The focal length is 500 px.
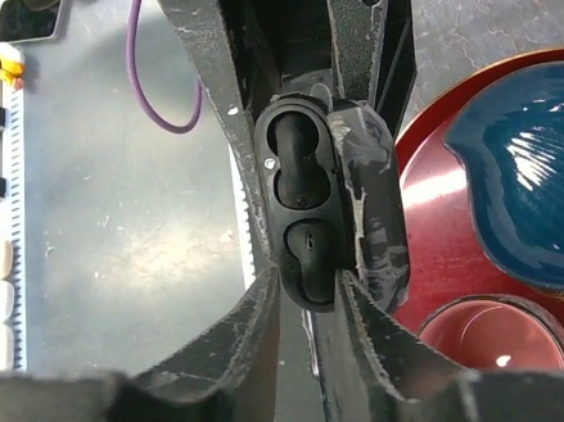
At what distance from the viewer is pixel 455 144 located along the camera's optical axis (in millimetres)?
378

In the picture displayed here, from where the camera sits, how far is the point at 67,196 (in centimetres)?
65.2

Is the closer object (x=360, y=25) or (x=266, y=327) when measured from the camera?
(x=266, y=327)

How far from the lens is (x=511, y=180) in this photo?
358 millimetres

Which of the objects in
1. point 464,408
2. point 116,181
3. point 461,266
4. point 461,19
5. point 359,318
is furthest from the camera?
point 116,181

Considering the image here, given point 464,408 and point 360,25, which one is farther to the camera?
point 360,25

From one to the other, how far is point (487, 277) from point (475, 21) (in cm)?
22.0

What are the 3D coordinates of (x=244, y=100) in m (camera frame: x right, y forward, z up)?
(-0.011, 0.149, 0.033)

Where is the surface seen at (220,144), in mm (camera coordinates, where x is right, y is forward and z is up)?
(-65, 539, 71)

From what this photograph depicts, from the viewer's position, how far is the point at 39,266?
2.169ft

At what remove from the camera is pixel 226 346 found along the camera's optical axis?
90 mm

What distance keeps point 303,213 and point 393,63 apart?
0.196 ft

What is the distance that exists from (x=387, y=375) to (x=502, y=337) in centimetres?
32.4

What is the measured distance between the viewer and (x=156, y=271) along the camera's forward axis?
558 millimetres

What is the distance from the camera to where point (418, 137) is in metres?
0.416

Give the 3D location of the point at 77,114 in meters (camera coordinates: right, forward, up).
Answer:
(-0.264, 0.667, 0.125)

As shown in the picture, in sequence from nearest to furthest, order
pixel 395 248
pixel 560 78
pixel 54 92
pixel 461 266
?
pixel 395 248
pixel 560 78
pixel 461 266
pixel 54 92

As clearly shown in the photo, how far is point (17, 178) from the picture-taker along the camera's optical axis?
2.341ft

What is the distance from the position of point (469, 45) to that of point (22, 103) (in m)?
0.615

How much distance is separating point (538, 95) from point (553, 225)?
9.4 cm

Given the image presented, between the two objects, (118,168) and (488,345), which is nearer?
(488,345)

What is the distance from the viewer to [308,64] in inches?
7.25

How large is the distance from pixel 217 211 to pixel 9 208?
0.359 m
